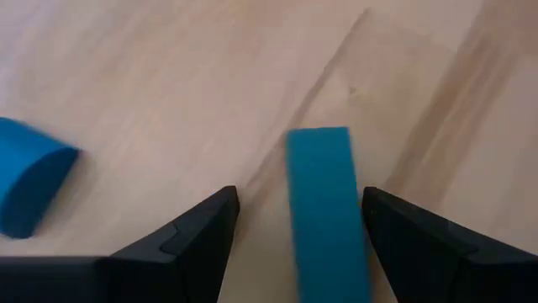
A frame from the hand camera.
Laterally, the blue cylinder lies away from the gripper tips by 89 millimetres left.
The blue cylinder has a depth from the camera of 91 millimetres.
To bring the jaws onto the blue cylinder vertically in the wrist view, the gripper should travel 23 millimetres up.
